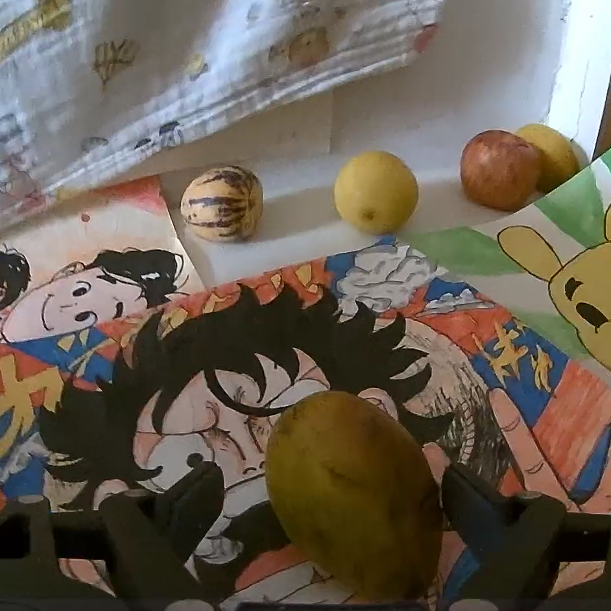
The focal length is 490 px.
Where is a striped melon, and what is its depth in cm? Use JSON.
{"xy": [222, 204], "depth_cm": 28.2}
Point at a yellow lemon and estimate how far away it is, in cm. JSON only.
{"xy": [376, 191], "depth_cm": 29.5}
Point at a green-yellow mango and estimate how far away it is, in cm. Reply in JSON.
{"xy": [357, 499], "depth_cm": 12.7}
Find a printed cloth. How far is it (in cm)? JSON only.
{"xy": [68, 39], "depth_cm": 21.1}
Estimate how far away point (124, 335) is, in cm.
24.5
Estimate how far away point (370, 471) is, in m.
0.13
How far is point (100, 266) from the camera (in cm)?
29.5
